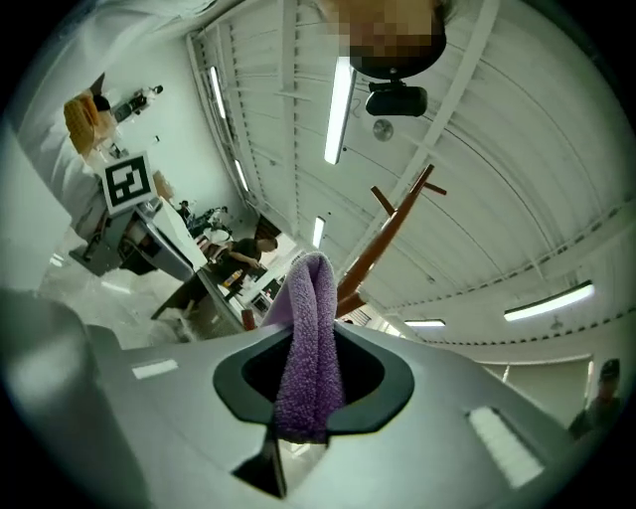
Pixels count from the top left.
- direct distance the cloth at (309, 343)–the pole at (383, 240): 0.25 m
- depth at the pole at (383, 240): 0.28 m
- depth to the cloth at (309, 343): 0.08 m
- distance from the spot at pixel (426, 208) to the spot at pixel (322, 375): 2.02 m
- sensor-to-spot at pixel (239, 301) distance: 1.43 m
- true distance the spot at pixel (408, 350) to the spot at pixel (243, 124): 4.18 m
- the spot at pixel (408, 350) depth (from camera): 0.06 m
